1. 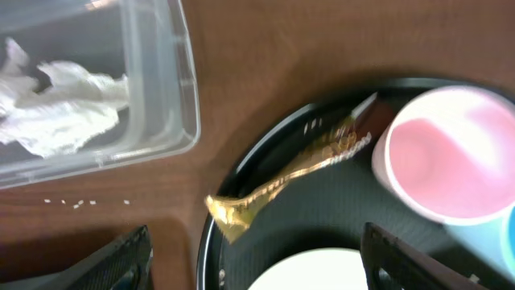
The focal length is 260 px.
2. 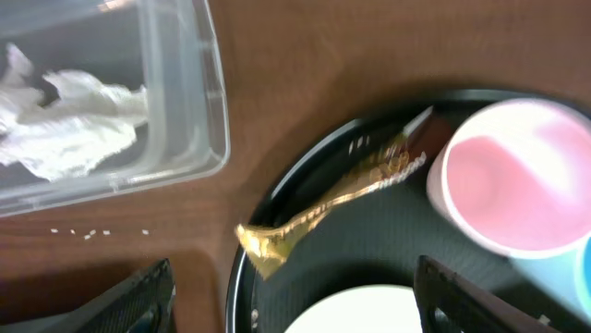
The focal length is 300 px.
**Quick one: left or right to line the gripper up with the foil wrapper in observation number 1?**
Right.

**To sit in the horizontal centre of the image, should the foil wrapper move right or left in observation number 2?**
Left.

